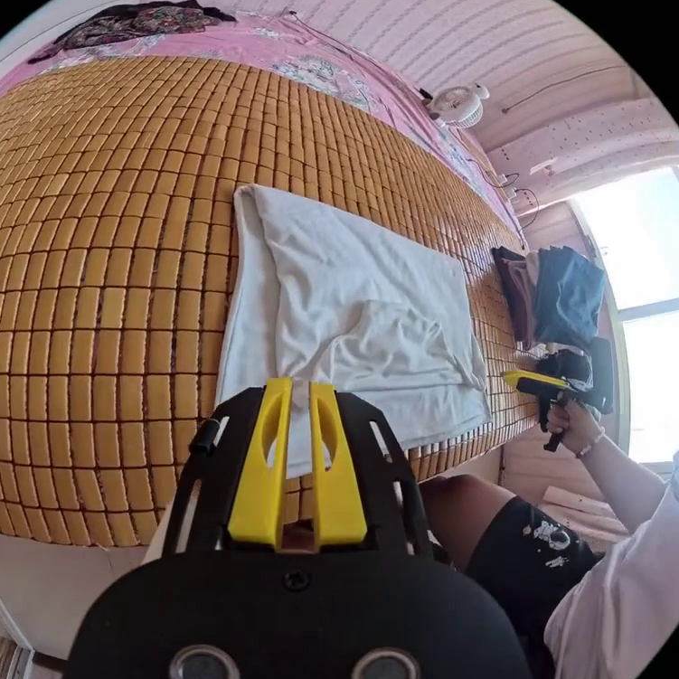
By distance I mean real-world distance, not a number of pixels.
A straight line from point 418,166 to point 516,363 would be 22.8in long.
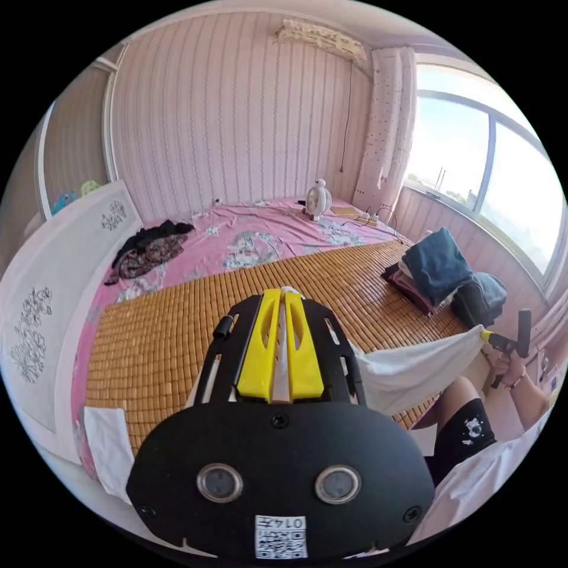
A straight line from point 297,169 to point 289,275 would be 55.4in long.
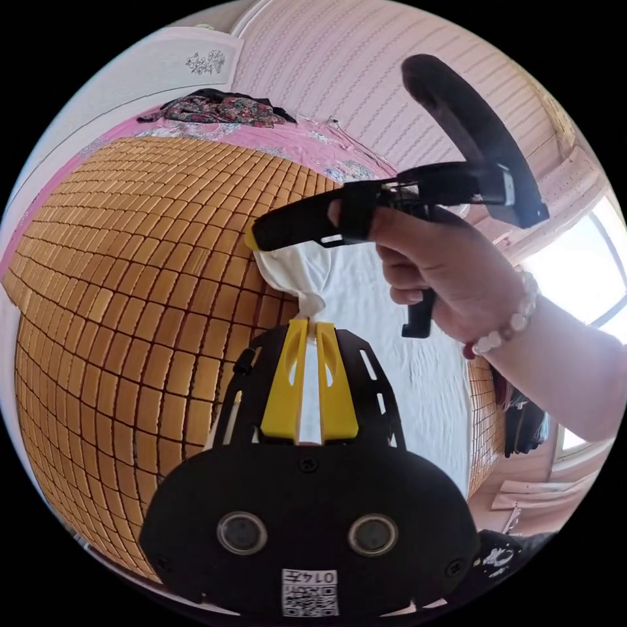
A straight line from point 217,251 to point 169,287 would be 2.8in long.
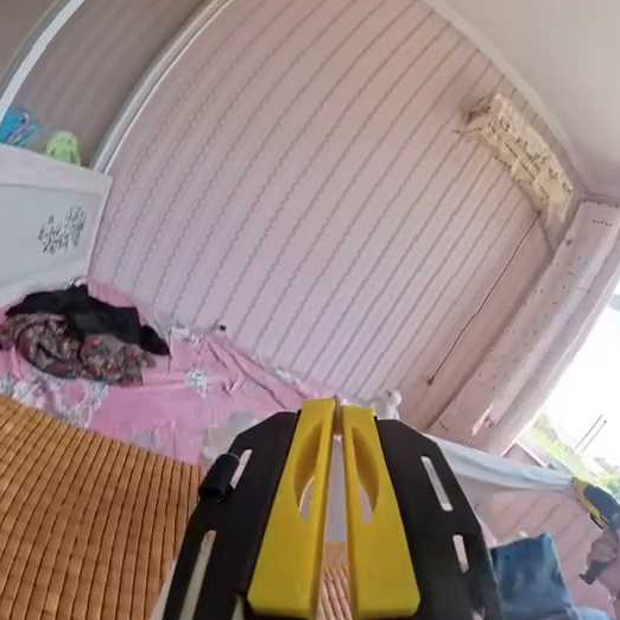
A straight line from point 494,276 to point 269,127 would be 67.5in long.
